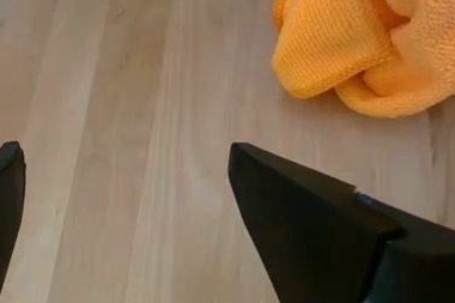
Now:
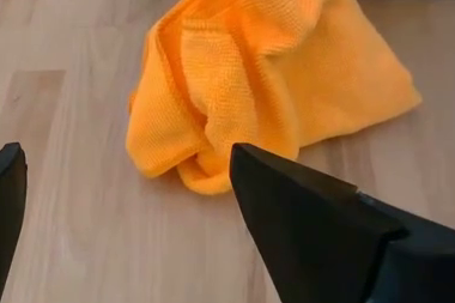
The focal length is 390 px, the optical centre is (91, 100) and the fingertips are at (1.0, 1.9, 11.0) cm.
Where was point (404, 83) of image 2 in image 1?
out of view
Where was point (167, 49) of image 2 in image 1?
out of view
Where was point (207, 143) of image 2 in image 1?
[392, 52]
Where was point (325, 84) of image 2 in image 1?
out of view
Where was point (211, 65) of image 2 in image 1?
out of view
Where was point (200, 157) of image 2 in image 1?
[372, 72]
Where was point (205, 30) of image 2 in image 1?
out of view
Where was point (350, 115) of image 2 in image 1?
out of view
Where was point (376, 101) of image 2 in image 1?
out of view
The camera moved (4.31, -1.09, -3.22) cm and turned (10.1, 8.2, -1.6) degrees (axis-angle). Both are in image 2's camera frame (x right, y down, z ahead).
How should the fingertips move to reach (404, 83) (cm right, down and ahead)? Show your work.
In image 1: out of view, so can't triangulate
Depth ≈ 21.5 cm
Right of the camera ≈ 17.5 cm
Down from the camera ≈ -0.9 cm
From the fingertips = (right, down, depth) - fingertips = (17.5, -0.9, 21.5) - (1.0, 1.9, 11.0) = (16.5, -2.8, 10.5) cm
Is that point where the fingertips would close? no
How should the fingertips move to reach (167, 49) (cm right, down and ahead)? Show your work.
In image 1: out of view, so can't triangulate
Depth ≈ 22.9 cm
Right of the camera = (x - centre x) · depth / focal length = (167 - 91) · 22.9 / 390 = 4.5 cm
Down from the camera = (y - centre y) · depth / focal length = (49 - 100) · 22.9 / 390 = -3.0 cm
From the fingertips = (right, down, depth) - fingertips = (4.5, -3.0, 22.9) - (1.0, 1.9, 11.0) = (3.5, -4.9, 11.9) cm
Is that point where the fingertips would close? no
